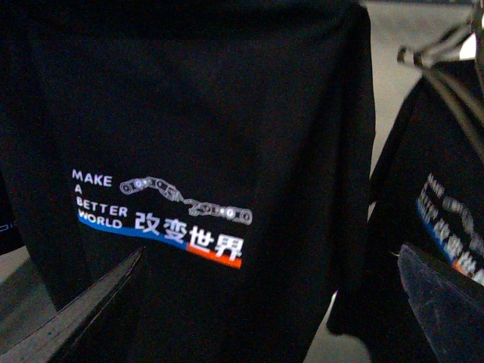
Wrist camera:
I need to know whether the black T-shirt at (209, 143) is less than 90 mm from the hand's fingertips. No
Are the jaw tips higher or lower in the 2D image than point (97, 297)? Higher
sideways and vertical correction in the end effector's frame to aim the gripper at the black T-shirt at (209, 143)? Left by 39 mm; down by 36 mm
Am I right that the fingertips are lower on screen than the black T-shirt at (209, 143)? Yes
